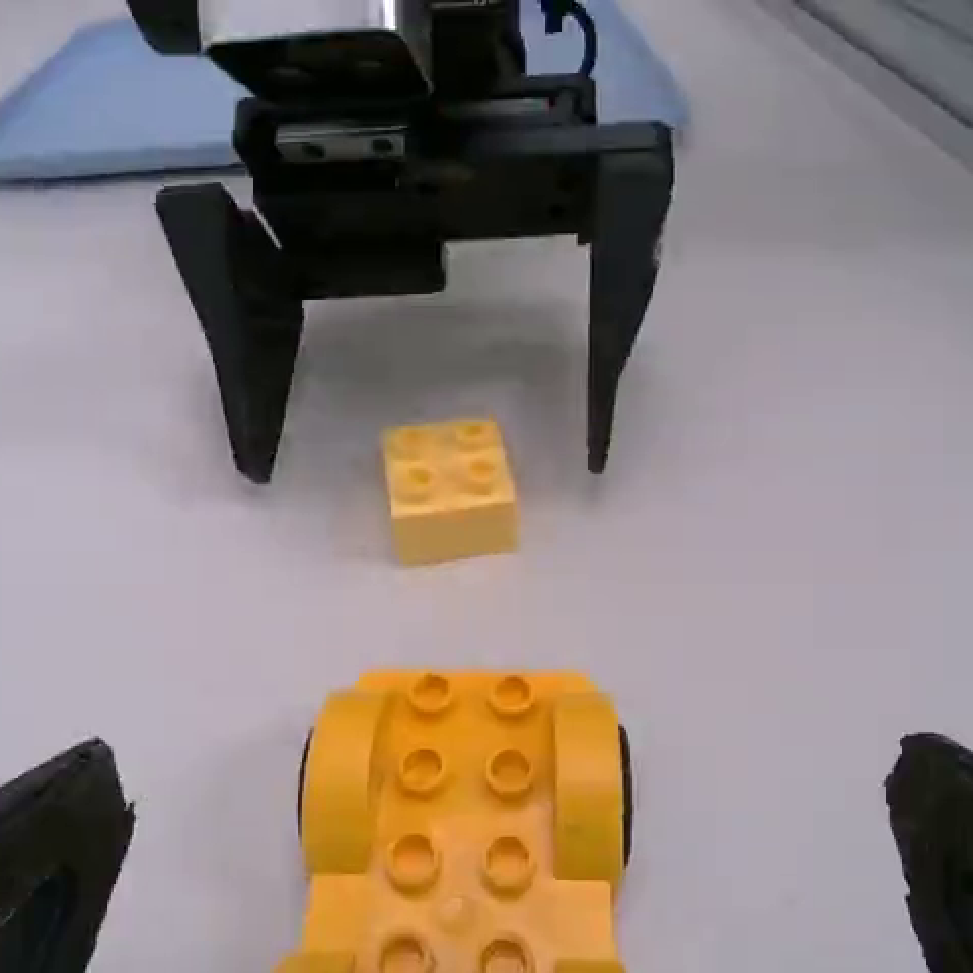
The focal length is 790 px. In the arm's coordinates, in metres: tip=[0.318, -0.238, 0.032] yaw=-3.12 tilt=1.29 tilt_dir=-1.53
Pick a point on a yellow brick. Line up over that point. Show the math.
Yellow brick: pixel (485, 775)
Where the gripper would land: (531, 926)
Error right in the image ≈ -0.007 m
Error up in the image ≈ 0.024 m
Image right, in the arm's axes = (cos(yaw), sin(yaw)) = (cos(-3.12), sin(-3.12)) = (-1.000, -0.022)
Image up, in the arm's axes = (-sin(yaw), cos(yaw)) = (0.022, -1.000)
Move = error right × image right + error up × image up = -0.007 × (-1.000, -0.022) + 0.024 × (0.022, -1.000) = (0.008, -0.024) m
Target = tip + move = (0.318, -0.238) + (0.008, -0.024) = (0.326, -0.262) m
Distance to move = √(0.008² + (-0.024)²) = 0.025 m
Lined up before the move (within 0.02 m)? 0.025 ≥ 0.02, so no
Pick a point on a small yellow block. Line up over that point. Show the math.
Small yellow block: pixel (451, 485)
Where the gripper would land: (531, 926)
Error right in the image ≈ -0.019 m
Error up in the image ≈ 0.108 m
Image right, in the arm's axes = (cos(yaw), sin(yaw)) = (cos(-3.12), sin(-3.12)) = (-1.000, -0.022)
Image up, in the arm's axes = (-sin(yaw), cos(yaw)) = (0.022, -1.000)
Move = error right × image right + error up × image up = -0.019 × (-1.000, -0.022) + 0.108 × (0.022, -1.000) = (0.021, -0.108) m
Target = tip + move = (0.318, -0.238) + (0.021, -0.108) = (0.339, -0.346) m
Distance to move = √(0.021² + (-0.108)²) = 0.110 m
Lined up before the move (within 0.02 m)? 0.110 ≥ 0.02, so no
